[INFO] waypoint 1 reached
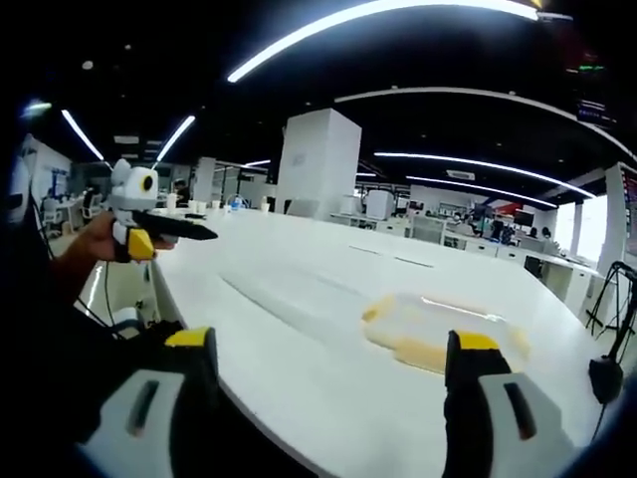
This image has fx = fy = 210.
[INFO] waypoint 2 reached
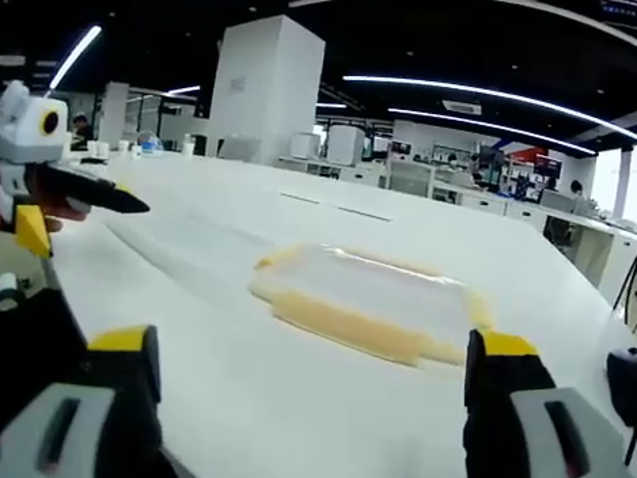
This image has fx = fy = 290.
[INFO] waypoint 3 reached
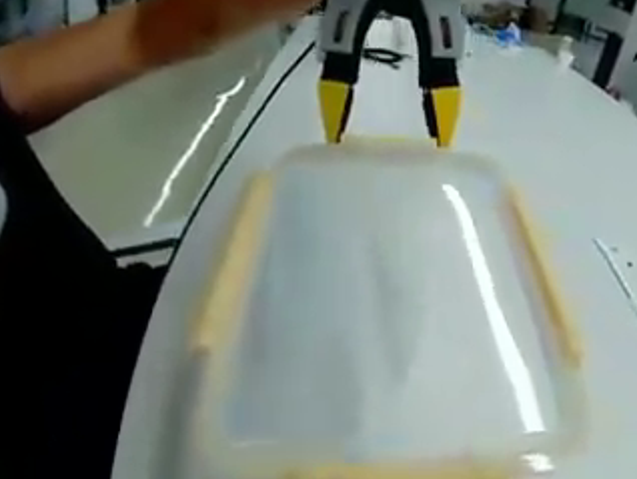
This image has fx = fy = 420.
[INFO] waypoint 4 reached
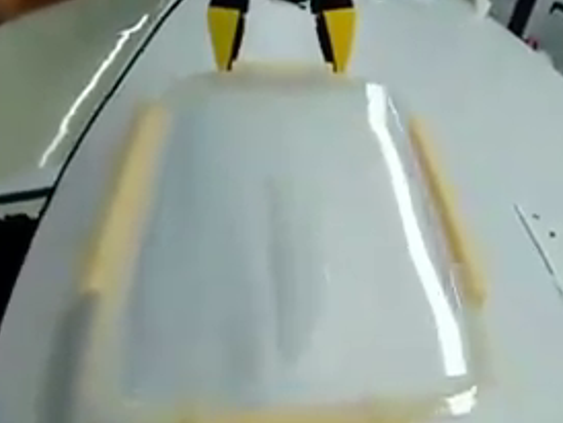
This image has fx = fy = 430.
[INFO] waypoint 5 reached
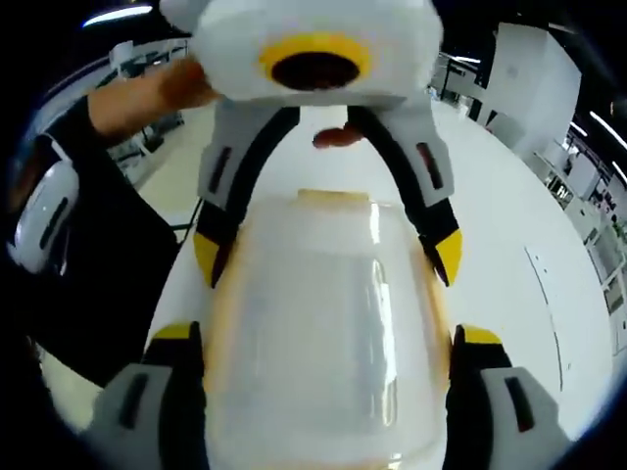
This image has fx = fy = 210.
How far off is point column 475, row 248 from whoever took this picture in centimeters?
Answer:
26 cm.
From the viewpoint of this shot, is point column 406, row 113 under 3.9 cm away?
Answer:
No.
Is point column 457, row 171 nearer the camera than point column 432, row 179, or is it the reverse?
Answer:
Point column 432, row 179.
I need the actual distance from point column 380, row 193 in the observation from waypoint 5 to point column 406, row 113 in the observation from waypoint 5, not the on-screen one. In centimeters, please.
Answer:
25 cm.
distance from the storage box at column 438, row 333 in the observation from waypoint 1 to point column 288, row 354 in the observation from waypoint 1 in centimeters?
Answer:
18 cm.
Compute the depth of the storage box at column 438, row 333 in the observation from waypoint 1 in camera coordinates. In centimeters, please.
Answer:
22 cm.
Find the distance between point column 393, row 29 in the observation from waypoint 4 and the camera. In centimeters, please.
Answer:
103 cm.
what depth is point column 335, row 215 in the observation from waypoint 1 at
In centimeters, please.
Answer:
315 cm.
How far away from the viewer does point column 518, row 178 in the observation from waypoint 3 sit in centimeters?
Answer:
64 cm.
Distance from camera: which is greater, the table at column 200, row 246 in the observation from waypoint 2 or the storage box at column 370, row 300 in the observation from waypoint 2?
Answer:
The table.
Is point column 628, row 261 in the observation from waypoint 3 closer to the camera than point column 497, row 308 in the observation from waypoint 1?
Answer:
No.
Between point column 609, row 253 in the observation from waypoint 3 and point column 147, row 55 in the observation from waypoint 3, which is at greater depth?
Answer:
Point column 609, row 253 in the observation from waypoint 3.
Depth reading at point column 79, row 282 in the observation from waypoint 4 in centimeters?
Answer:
35 cm.
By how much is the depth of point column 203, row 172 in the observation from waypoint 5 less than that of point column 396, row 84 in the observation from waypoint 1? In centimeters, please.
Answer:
204 cm.
